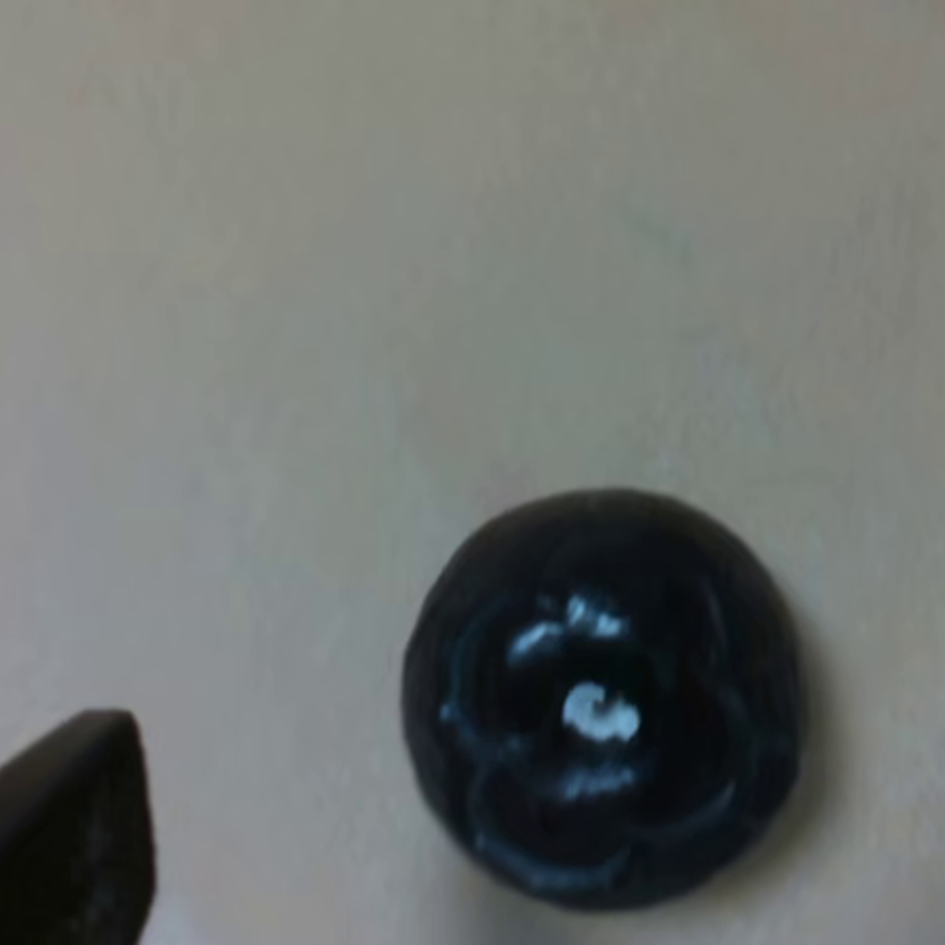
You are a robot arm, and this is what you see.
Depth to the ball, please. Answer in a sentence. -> I'd say 15.2 cm.
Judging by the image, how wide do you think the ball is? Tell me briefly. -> Looks like 5.4 cm.
